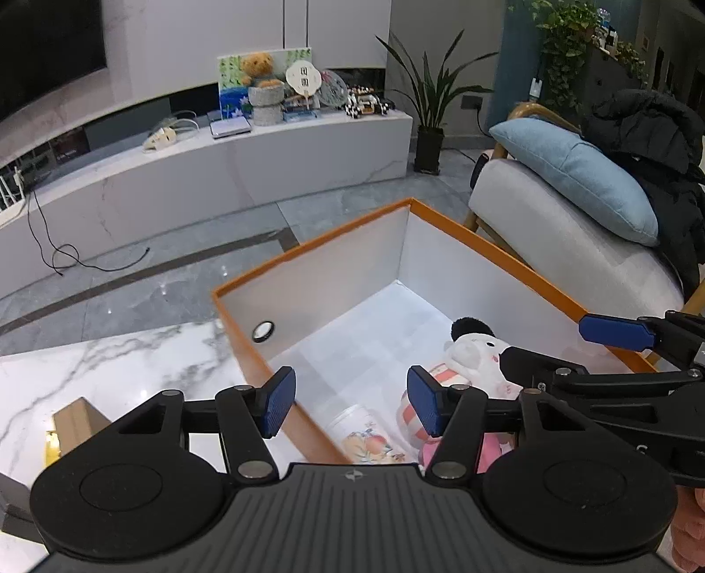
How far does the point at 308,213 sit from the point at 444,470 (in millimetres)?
1249

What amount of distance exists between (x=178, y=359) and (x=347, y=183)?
1.227 metres

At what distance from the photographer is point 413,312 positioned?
1.203 ft

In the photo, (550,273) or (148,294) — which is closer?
(550,273)

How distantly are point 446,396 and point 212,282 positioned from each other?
0.985 meters

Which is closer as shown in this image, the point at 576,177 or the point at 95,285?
the point at 576,177

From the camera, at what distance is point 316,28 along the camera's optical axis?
108.4 cm

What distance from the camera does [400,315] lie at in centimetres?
36.3

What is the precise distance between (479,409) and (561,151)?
680mm

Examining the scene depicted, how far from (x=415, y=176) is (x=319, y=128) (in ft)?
1.858

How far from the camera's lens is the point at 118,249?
1080 millimetres

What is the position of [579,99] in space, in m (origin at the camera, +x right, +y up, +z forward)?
(1.492, 1.248, 1.532)

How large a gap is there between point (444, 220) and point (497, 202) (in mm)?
525

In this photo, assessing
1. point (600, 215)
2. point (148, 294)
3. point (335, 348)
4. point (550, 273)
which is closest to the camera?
point (335, 348)

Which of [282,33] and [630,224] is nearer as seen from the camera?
[630,224]

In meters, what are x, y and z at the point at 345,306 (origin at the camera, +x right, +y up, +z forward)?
(-0.008, -0.021, 0.352)

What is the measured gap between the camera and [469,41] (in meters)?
1.364

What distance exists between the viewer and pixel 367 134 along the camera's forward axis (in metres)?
1.284

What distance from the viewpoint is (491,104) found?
1711 mm

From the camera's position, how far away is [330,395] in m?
0.291

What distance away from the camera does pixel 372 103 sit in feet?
4.149

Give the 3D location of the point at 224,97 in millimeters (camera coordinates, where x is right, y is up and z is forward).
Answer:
(-523, 780, 1125)

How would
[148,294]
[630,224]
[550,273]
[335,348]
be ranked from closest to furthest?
[335,348], [630,224], [550,273], [148,294]
